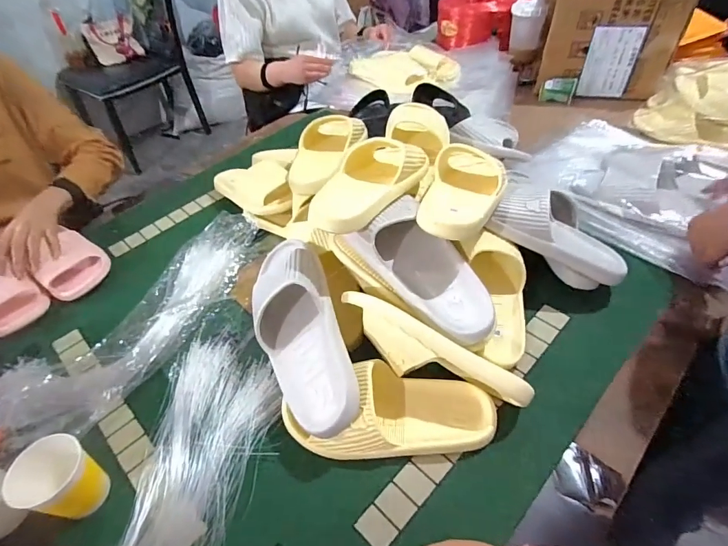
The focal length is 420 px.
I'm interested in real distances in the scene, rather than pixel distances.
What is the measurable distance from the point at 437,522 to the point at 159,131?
8.545 feet

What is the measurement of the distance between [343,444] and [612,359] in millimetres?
370

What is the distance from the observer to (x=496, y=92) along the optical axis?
1007mm

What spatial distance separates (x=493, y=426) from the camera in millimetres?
485

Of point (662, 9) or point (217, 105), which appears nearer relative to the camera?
point (662, 9)

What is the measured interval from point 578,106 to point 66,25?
2316mm

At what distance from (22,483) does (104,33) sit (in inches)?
89.66

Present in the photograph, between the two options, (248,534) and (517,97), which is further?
(517,97)

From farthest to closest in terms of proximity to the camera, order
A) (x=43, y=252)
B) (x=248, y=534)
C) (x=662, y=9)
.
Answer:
1. (x=662, y=9)
2. (x=43, y=252)
3. (x=248, y=534)

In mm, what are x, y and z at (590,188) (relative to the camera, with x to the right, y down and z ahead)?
(418, -156, 776)

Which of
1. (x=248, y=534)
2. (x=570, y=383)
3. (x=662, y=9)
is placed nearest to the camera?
(x=248, y=534)

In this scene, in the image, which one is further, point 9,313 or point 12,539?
point 9,313

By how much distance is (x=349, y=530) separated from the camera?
44.5 cm

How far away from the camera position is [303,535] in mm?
447

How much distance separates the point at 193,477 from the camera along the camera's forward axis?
0.475 m

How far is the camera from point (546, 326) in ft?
1.964

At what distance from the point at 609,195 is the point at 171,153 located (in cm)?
243.8

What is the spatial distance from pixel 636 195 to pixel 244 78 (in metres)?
1.064

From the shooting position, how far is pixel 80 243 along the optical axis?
73.3 cm

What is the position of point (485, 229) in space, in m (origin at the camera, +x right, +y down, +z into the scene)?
(0.173, -0.062, 0.595)

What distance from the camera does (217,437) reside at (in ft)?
1.652

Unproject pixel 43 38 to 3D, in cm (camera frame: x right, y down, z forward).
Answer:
(-134.8, -98.6, 176.4)

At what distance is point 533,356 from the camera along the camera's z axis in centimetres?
56.5
